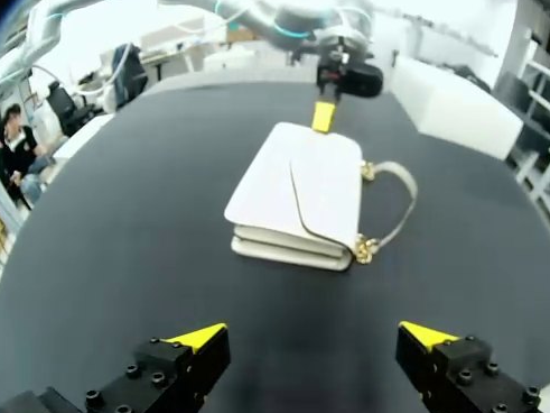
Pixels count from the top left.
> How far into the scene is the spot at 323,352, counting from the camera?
18.6 cm.
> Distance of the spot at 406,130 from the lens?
49.1 cm.
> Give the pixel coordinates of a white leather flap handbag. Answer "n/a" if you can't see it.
295,190
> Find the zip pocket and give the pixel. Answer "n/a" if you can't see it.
n/a
